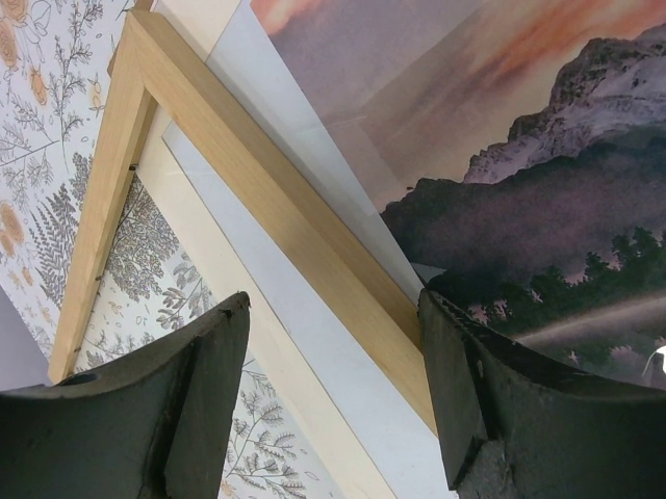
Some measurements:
Please compute the straight-line distance between the surface at (x=644, y=142) and the surface at (x=599, y=361). Give it in centimetres. Reply in plain English.
The surface at (x=599, y=361) lies at a distance from the surface at (x=644, y=142) of about 6.6 centimeters.

What distance is the surface at (x=644, y=142) from the camera at (centimetres)? Reply in plain English.
In camera coordinates, the surface at (x=644, y=142) has a depth of 10.0 centimeters.

the depth at the surface at (x=599, y=361) (centimetres)? Reply in plain English.
The picture puts the surface at (x=599, y=361) at a depth of 12.4 centimeters.

